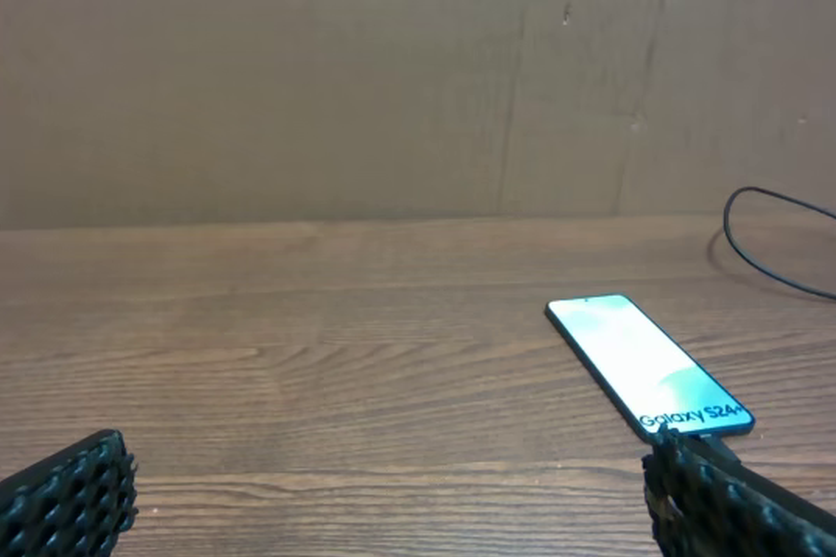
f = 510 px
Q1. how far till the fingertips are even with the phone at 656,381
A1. 211 mm

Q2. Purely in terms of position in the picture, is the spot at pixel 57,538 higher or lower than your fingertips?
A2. Lower

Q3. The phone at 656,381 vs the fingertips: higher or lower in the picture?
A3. Higher

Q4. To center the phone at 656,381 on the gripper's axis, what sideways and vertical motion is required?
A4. Right by 195 mm, down by 143 mm

